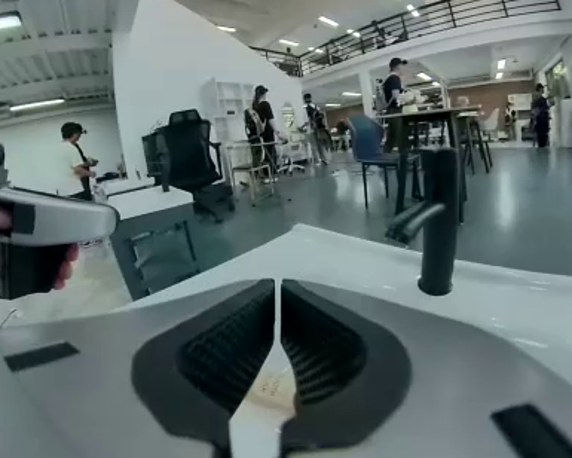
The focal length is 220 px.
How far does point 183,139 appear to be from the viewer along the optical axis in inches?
83.33

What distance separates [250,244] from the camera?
5.160 ft

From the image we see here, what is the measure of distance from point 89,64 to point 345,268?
511.9 cm

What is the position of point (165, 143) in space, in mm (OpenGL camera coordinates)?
(-1286, 851, -2059)

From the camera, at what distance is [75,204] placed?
0.112 meters

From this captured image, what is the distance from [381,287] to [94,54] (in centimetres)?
480.3

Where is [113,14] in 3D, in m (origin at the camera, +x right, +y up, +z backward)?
(-2.106, 2.380, -1.426)

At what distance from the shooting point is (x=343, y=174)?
3.335 metres

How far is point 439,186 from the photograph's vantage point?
211 mm

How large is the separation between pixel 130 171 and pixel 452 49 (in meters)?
6.581

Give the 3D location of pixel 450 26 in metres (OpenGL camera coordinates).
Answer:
(4.006, 4.429, -3.094)

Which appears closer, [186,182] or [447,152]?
[447,152]

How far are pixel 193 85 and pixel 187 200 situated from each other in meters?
3.094

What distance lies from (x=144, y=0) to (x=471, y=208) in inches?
197.76

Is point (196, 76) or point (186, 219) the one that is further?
point (196, 76)

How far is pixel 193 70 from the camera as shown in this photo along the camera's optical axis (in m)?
2.896

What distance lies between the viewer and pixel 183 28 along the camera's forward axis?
8.453 feet

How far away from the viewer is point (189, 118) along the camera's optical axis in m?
2.101

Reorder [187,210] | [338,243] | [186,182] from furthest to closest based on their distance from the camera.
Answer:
1. [186,182]
2. [187,210]
3. [338,243]

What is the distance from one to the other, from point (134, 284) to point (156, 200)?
43.3 centimetres

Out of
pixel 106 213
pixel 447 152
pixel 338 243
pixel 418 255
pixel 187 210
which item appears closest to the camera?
pixel 106 213

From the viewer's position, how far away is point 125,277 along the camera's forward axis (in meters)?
0.913
